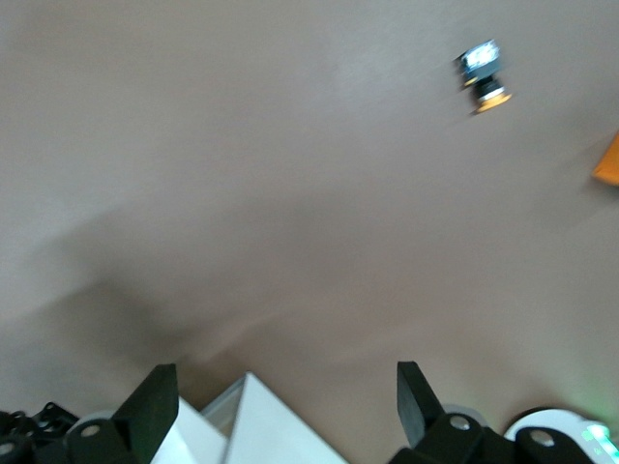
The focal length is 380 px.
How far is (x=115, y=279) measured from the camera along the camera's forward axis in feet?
1.843

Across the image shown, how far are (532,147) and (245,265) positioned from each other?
1.430 feet

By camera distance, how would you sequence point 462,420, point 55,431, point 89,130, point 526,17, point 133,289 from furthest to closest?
point 133,289 > point 89,130 > point 526,17 > point 55,431 > point 462,420

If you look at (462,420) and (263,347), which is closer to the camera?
(462,420)

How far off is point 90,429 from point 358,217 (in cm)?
45.7

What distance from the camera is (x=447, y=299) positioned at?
1.857 feet

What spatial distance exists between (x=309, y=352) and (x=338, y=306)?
89 millimetres

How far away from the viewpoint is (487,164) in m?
0.515

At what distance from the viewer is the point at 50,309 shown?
0.575 m

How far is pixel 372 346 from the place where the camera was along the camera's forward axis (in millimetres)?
587

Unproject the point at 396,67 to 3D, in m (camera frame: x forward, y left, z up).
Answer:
(0.485, -0.109, 0.217)

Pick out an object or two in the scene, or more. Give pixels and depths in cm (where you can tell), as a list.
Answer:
- yellow-capped button (483, 72): 46.0 cm
- orange cube (609, 162)

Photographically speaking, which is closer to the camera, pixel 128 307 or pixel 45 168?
pixel 45 168

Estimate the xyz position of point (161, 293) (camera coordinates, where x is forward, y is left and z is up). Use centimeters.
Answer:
(56.7, 22.9, -9.1)

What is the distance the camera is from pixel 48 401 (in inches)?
24.25

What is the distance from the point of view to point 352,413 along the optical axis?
2.029 ft

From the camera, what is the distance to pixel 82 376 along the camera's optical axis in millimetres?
603

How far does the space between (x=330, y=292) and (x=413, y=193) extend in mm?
189
